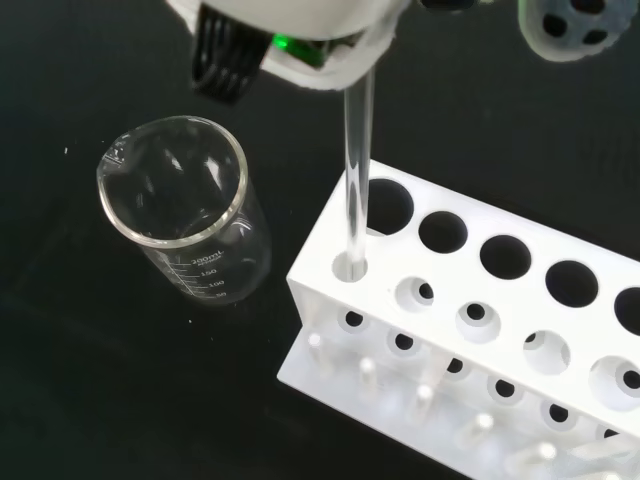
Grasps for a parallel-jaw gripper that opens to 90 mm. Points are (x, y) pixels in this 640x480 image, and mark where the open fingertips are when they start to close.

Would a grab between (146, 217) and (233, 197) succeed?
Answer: No

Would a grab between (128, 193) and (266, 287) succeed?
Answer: No

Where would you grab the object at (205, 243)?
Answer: [[109, 251], [268, 163]]

